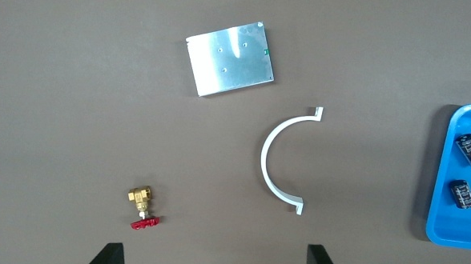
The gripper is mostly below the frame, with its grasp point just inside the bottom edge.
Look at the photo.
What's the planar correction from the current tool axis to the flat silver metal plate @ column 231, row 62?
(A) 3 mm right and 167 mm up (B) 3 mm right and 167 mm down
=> A
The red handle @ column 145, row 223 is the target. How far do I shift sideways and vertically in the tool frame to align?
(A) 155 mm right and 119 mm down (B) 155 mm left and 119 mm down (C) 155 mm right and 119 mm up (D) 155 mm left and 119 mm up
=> B
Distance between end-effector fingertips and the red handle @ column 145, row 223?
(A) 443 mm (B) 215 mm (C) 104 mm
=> A
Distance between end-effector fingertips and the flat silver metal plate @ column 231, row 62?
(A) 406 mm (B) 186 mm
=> A
